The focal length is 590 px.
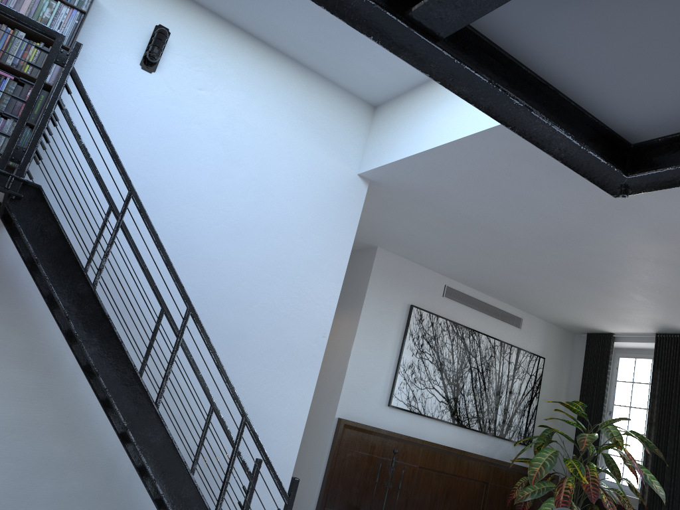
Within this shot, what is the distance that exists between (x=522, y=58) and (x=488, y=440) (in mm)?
7723

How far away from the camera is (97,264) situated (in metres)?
4.06

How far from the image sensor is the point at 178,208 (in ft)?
14.4

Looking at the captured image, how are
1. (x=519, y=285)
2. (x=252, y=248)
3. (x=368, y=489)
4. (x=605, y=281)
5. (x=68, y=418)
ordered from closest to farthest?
(x=68, y=418), (x=252, y=248), (x=605, y=281), (x=368, y=489), (x=519, y=285)

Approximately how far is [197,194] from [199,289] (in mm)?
727

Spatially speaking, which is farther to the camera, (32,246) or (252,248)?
(252,248)

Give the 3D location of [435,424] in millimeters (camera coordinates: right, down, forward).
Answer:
(1221, 2451, 7488)

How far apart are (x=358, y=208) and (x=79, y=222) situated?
231 cm

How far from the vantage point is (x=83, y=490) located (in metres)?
3.85

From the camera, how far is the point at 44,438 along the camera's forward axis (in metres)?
3.77

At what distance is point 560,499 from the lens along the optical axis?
6590mm

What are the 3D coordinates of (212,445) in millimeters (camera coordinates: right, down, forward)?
(-942, 1575, 4334)

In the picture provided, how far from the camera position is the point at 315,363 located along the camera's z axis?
4.86m

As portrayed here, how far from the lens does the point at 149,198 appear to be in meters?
4.29

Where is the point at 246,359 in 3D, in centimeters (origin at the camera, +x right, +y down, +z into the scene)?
(-72, 99, 455)

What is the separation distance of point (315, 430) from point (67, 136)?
4485 mm

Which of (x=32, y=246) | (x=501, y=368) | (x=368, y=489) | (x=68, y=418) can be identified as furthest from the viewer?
(x=501, y=368)

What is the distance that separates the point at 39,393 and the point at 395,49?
369 cm

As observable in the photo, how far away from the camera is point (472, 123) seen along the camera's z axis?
4.13m

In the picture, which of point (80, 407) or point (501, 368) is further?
point (501, 368)

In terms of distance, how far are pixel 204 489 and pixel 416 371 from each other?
12.0 feet

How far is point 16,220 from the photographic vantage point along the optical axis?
306 centimetres
